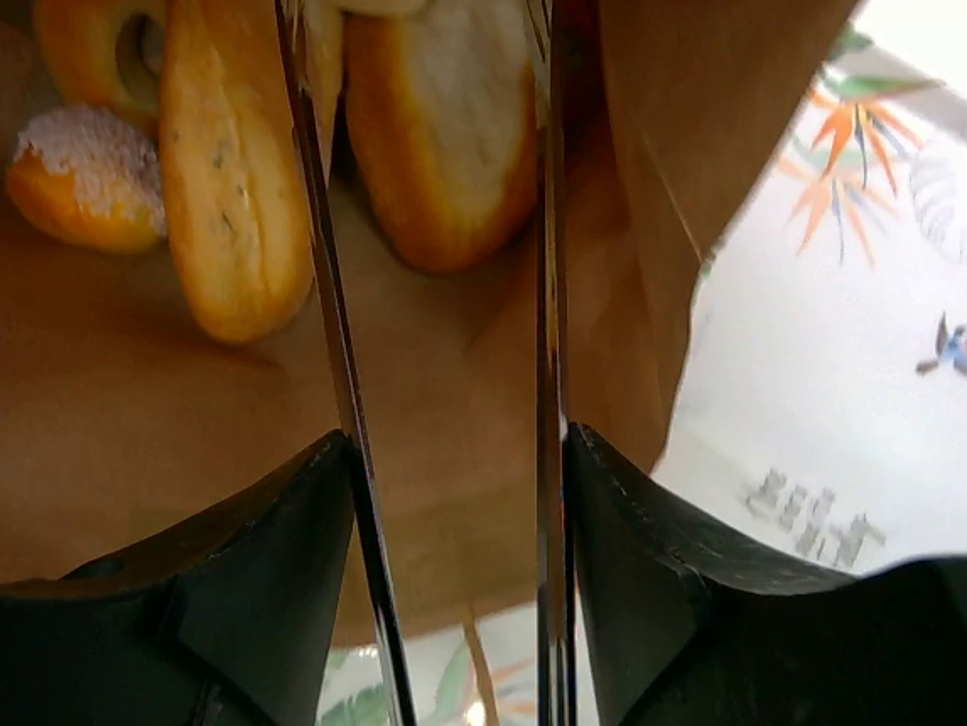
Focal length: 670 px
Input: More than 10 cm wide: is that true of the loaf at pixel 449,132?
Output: no
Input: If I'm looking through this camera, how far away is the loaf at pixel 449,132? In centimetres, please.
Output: About 25.5 cm.
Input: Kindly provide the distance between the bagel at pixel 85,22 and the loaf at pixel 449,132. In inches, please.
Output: That's roughly 5.6 in.
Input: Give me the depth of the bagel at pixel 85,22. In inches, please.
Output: Close to 9.8 in.
